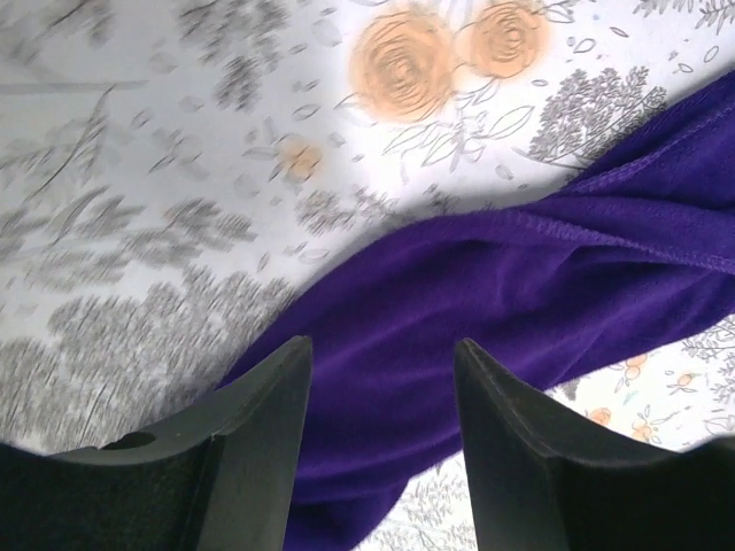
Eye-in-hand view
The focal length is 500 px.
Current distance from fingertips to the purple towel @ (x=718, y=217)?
0.175 m
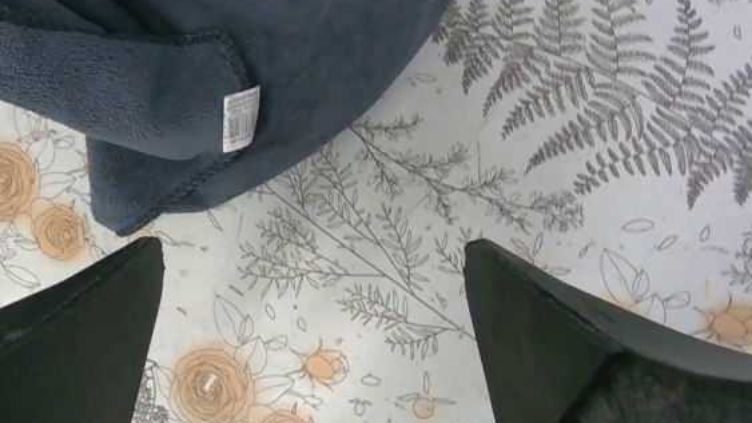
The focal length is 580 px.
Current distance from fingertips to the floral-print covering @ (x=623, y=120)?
0.167 m
